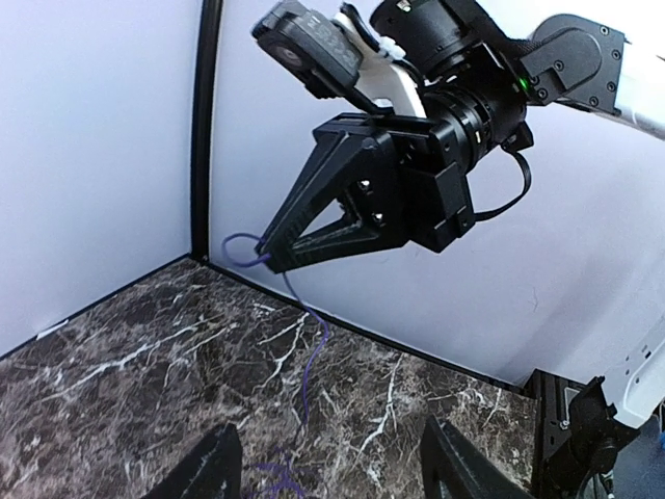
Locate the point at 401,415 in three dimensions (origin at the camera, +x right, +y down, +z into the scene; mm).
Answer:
(102, 215, 427)

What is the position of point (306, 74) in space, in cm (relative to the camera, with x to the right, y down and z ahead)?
(-0.9, -8.6, 15.9)

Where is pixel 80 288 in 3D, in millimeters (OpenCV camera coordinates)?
(-423, 65, 519)

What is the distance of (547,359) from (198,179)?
74.5cm

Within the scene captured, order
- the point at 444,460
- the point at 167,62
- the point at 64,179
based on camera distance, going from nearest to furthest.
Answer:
the point at 444,460 < the point at 64,179 < the point at 167,62

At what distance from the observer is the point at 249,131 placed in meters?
0.624

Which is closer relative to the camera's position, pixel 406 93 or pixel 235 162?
pixel 406 93

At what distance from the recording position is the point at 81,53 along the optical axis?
38.3 cm

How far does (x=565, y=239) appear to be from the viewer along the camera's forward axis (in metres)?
0.439

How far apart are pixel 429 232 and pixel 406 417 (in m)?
0.339

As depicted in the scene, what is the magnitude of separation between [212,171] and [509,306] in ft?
2.014

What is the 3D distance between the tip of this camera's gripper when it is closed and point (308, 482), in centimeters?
30.7

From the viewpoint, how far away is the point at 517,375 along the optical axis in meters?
0.544

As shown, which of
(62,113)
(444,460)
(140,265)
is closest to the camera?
(444,460)

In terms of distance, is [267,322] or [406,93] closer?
[406,93]

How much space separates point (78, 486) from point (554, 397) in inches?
26.26

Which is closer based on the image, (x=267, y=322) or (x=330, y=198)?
(x=330, y=198)

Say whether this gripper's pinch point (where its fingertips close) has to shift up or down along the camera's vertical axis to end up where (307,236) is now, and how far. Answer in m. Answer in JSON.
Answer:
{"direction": "up", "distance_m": 0.062}

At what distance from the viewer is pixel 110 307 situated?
52.7cm

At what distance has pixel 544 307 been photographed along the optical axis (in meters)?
0.486

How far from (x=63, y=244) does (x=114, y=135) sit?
0.645ft

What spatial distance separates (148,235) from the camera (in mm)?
637

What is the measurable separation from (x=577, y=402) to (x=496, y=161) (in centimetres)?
33.4

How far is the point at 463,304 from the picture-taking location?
0.551 m

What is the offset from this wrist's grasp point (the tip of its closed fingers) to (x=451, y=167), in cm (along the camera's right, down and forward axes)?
(5.8, -9.3, 6.6)

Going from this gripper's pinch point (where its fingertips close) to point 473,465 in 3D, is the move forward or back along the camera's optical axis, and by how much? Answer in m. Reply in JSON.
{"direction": "back", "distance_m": 0.029}

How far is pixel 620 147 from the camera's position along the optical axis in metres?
0.355
